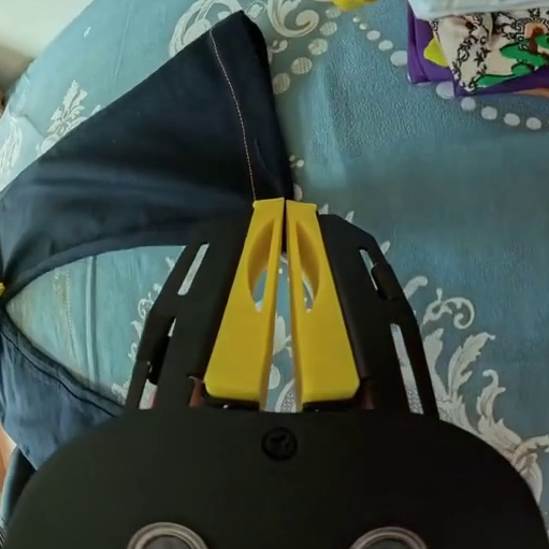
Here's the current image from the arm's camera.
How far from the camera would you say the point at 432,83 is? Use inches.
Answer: Approximately 6.5 in.
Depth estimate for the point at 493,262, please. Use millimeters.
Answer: Approximately 151 mm.
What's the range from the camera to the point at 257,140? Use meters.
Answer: Approximately 0.220 m.
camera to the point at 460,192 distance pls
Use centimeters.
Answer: Approximately 16.0 cm.
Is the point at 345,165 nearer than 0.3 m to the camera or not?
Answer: Yes.
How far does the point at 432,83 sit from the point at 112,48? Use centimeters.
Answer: Approximately 48.6 cm.
